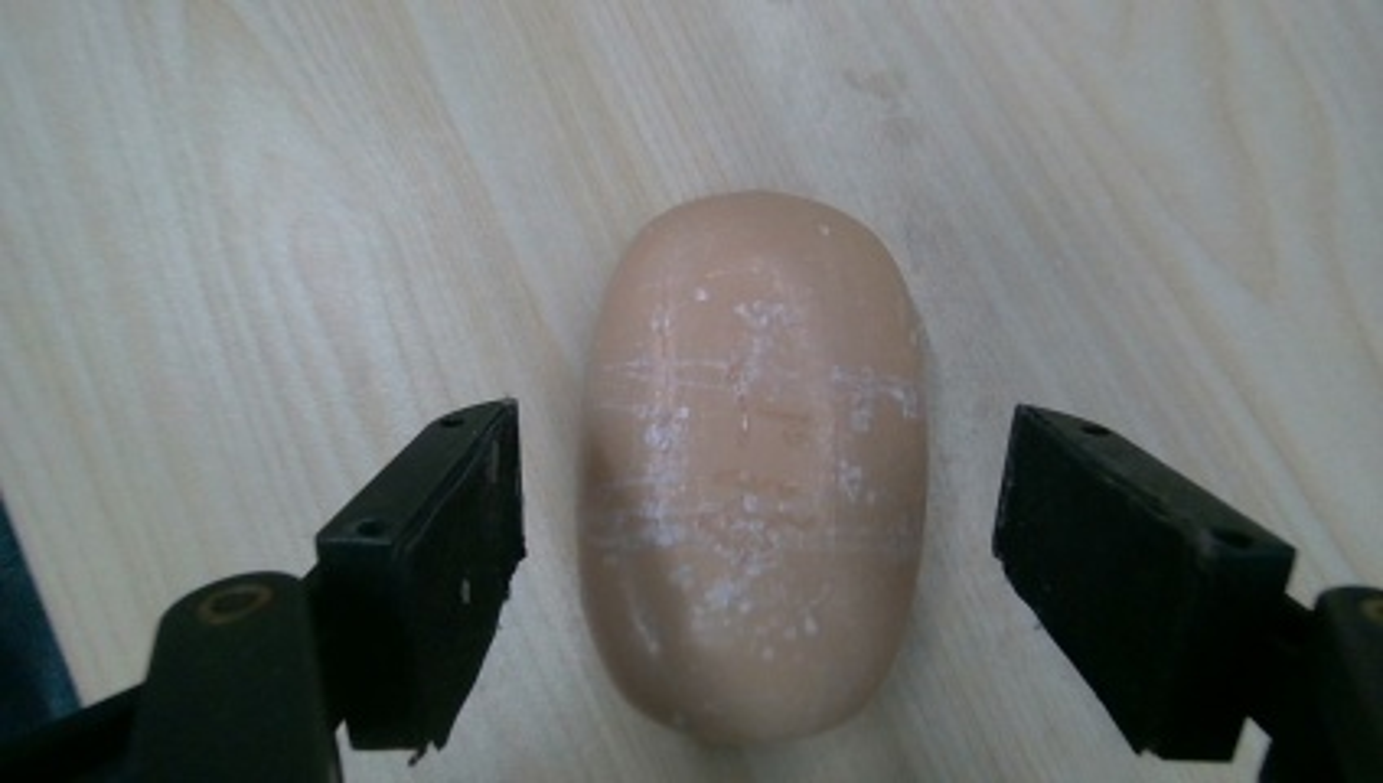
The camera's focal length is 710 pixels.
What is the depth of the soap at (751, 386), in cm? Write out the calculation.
Actual size ~ 9.3 cm
Edges: (751, 194), (751, 742)
Size in pixels = 742 - 194 = 548 px
Distance from the camera = focal length * actual size / size in pixels = 710 * 9.3 / 548 = 12.0 cm
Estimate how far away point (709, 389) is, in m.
0.11
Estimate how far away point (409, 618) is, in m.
0.07
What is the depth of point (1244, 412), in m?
0.14
